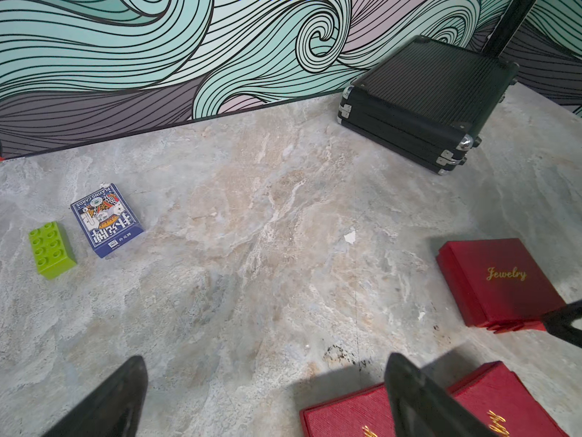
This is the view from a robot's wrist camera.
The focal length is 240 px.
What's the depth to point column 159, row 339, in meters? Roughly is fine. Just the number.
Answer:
0.24
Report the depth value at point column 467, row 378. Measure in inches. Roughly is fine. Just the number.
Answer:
9
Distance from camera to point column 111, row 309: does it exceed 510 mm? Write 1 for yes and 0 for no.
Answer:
0
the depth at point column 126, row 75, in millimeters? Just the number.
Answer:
384
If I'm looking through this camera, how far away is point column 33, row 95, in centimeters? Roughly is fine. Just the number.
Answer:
34
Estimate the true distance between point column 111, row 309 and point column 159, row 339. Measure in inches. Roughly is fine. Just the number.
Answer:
3
